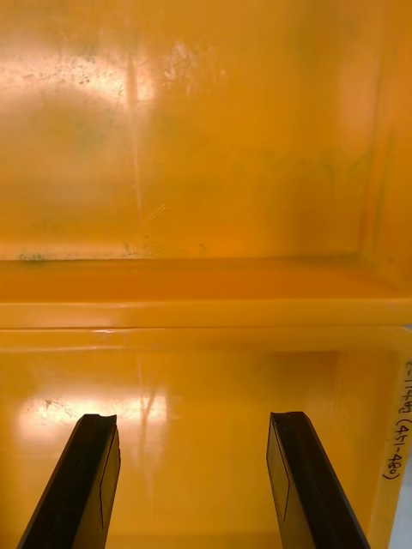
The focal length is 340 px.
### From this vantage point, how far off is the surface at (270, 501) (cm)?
29.8 cm

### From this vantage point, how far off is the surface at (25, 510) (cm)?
30.5 cm

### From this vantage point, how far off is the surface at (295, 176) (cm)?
21.8 cm

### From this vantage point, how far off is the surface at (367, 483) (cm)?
21.9 cm

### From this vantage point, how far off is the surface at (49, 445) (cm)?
28.1 cm

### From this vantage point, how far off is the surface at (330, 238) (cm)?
23.0 cm

